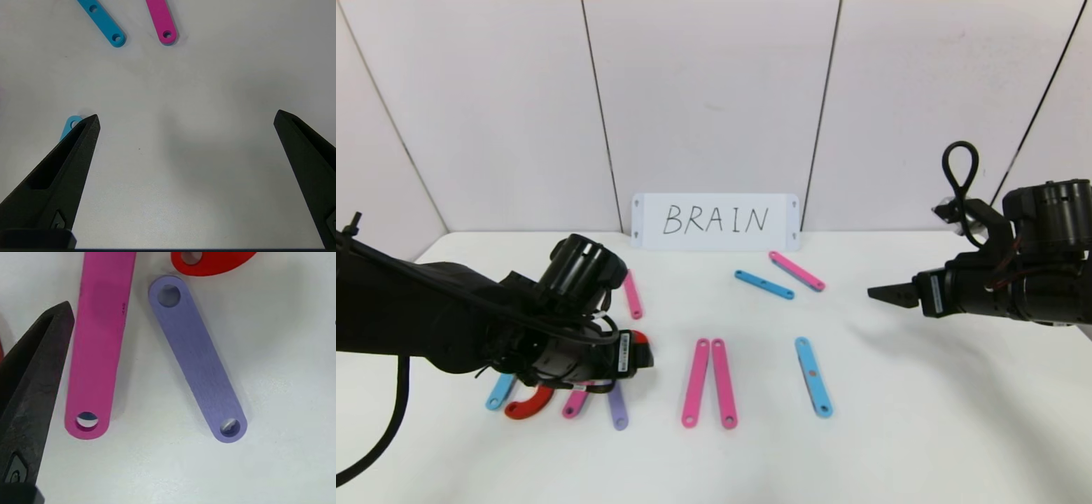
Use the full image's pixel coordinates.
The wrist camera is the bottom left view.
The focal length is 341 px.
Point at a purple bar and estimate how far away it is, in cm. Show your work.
Location: (196, 357)
Endpoints: (180, 367), (215, 350)
Size in the image = sqrt((215 - 180)^2 + (367 - 350)^2) = 39 px
Actual size: about 1.8 cm
Distance from the camera = focal length * actual size / size in the image = 341 * 1.8 / 39 = 15.7 cm
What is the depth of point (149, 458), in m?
0.169
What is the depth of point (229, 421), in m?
0.167
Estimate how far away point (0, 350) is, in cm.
14.5
